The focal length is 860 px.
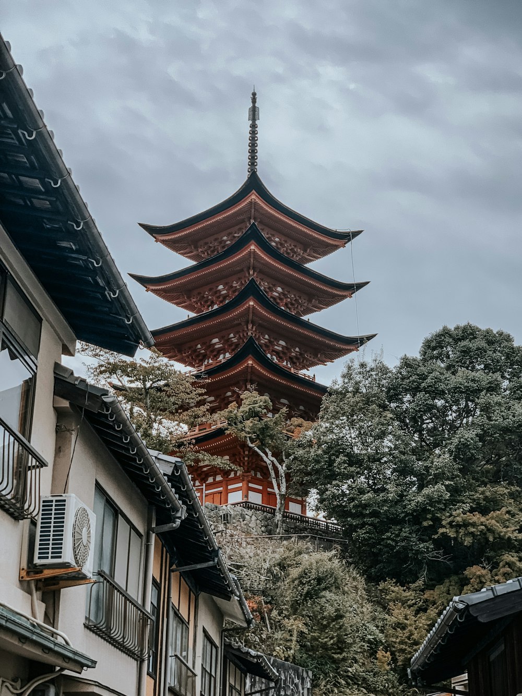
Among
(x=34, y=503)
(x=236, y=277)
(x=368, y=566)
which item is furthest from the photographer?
(x=236, y=277)

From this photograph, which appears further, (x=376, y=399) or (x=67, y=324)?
(x=376, y=399)

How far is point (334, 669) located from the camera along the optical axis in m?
26.7

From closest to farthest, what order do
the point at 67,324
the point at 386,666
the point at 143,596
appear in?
1. the point at 67,324
2. the point at 143,596
3. the point at 386,666

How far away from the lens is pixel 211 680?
16.3 meters

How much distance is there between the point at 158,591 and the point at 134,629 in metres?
1.93

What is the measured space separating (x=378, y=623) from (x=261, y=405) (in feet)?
37.6

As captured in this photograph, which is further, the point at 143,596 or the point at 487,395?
the point at 487,395

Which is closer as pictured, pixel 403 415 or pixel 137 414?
pixel 137 414

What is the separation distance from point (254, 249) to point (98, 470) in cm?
3685

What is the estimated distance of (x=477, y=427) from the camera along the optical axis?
35406 mm

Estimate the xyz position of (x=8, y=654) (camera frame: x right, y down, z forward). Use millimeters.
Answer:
(-1993, 2422, 6812)

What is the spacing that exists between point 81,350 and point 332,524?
15.0 meters

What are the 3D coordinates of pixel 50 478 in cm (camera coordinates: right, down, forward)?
(-194, 121, 797)

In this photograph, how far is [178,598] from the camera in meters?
13.4

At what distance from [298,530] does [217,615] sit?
1984 cm

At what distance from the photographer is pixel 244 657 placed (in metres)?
18.5

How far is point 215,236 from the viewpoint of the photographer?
49.5m

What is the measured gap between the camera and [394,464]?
34781 millimetres

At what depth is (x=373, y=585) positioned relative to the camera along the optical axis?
33.7 meters

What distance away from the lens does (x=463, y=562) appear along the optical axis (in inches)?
1324

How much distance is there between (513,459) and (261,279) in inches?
706

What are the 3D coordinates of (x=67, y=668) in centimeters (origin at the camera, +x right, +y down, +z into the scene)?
(-159, 264, 709)
